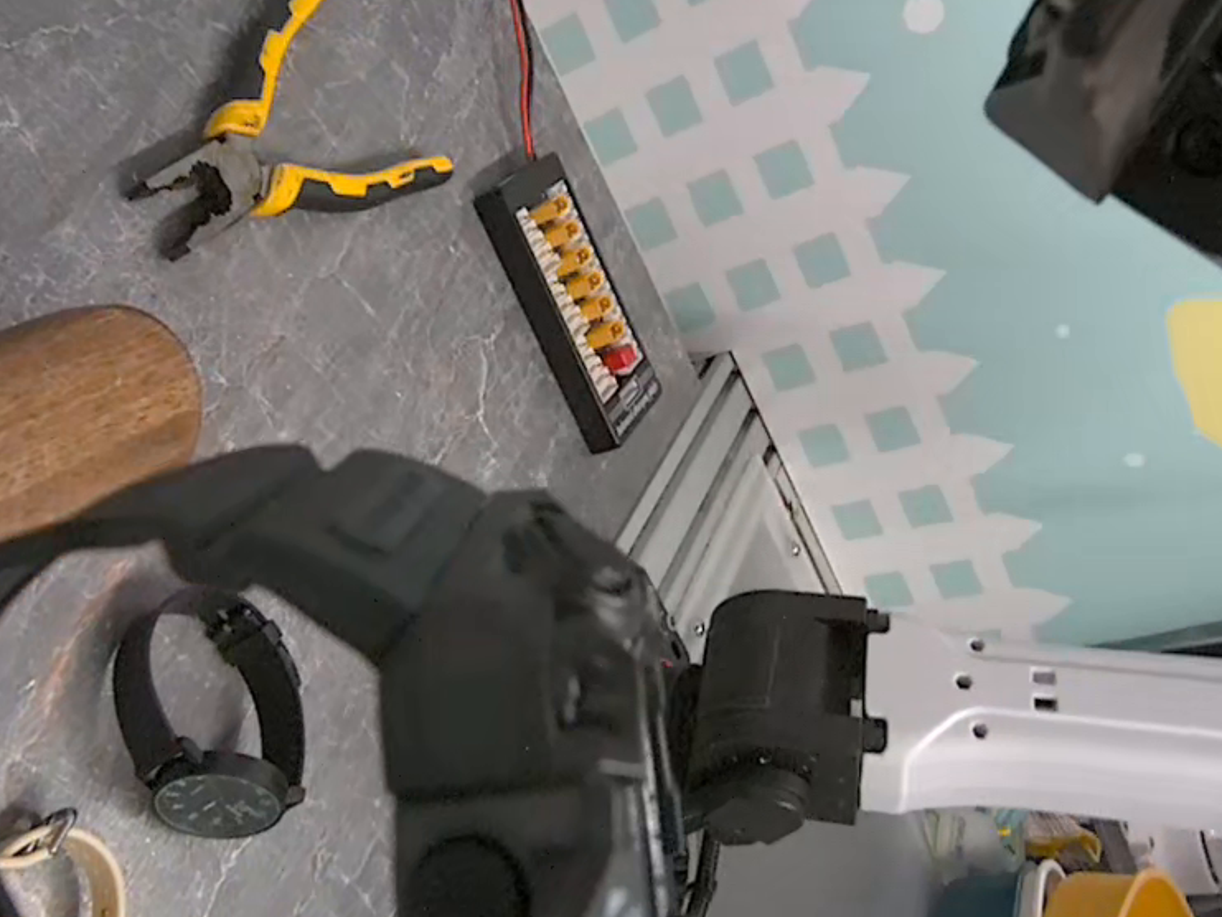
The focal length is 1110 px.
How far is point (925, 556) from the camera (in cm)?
77.1
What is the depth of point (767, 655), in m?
0.45
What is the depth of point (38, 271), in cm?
35.7
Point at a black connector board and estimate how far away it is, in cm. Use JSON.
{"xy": [526, 208], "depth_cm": 56.5}
